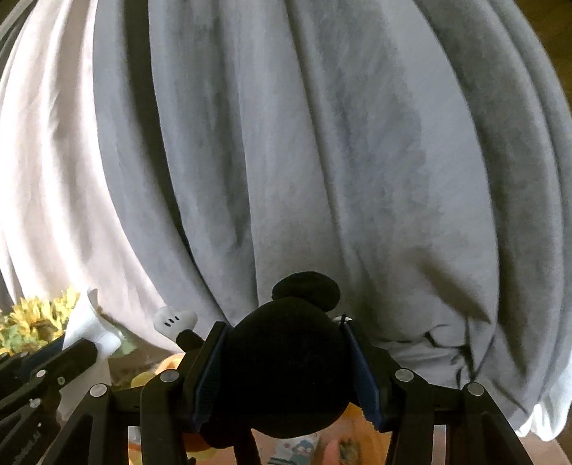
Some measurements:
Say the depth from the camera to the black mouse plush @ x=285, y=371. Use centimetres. The distance between the lens and the black mouse plush @ x=285, y=371 is 8.7 centimetres.
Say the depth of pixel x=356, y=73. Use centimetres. The distance between the lens and pixel x=356, y=73 is 25.2 centimetres.
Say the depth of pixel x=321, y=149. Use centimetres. The distance between the lens and pixel x=321, y=149 is 32.5 centimetres.
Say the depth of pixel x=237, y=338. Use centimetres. The distance between the lens and pixel x=237, y=338 is 9.8 centimetres.
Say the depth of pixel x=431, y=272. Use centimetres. The distance between the lens and pixel x=431, y=272 is 26.2 centimetres.
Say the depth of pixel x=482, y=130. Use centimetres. The distance between the lens and pixel x=482, y=130 is 19.2 centimetres.
